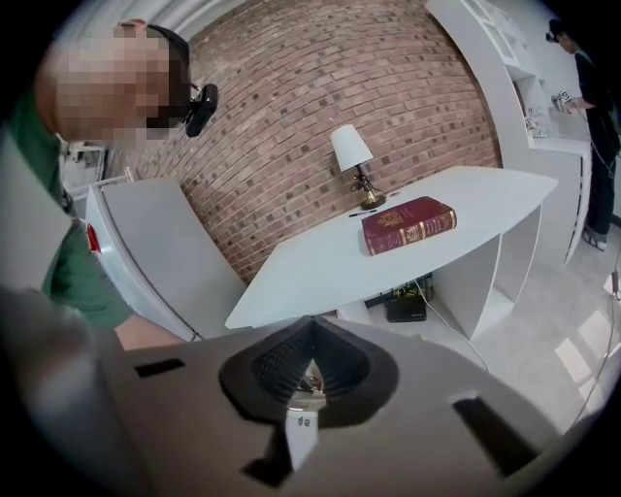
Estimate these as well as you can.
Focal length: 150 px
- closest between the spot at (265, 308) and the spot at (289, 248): the spot at (265, 308)
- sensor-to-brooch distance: not in this picture
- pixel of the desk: (321, 261)
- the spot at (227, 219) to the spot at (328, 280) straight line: 82.7 cm
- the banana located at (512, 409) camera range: banana not visible
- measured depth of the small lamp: 54.0 cm
